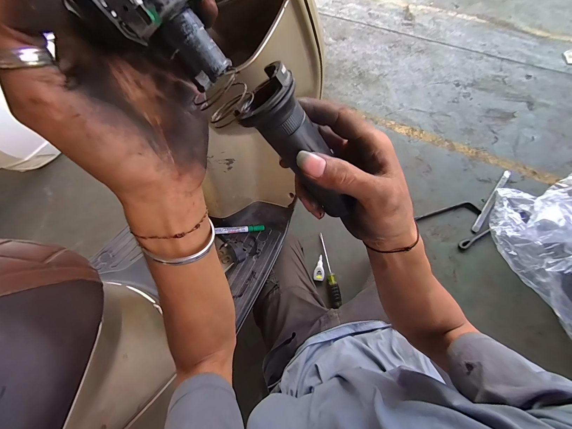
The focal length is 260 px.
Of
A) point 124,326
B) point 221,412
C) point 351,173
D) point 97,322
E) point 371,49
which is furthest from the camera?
point 371,49

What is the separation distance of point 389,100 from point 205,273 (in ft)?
3.926

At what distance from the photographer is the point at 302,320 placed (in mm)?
607

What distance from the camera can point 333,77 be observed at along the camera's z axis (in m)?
1.235

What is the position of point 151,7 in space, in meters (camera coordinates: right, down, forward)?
(-0.059, -0.091, 0.114)

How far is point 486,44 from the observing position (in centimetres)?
121.1

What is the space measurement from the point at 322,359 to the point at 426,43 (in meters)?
1.488

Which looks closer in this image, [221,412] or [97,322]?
[221,412]

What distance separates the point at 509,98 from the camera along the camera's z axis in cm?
110.4

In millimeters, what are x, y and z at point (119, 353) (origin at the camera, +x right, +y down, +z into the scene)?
(-238, 200, 369)

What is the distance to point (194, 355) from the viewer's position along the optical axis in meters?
0.281

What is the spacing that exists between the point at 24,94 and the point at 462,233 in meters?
1.086

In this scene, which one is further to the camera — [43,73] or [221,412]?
[221,412]

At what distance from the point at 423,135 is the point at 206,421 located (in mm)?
1168

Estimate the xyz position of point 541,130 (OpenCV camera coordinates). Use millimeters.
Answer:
(1023, -337, 1030)

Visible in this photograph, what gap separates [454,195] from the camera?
95.7cm

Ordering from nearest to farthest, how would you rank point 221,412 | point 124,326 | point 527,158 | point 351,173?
point 351,173 < point 221,412 < point 124,326 < point 527,158

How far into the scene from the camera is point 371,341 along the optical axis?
1.719 feet

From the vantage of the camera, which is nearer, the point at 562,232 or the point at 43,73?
the point at 43,73

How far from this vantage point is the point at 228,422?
24.1cm

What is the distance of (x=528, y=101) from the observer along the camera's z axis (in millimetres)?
1088

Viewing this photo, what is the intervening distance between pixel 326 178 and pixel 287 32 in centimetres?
23.4

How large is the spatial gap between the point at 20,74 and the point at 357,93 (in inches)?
50.33
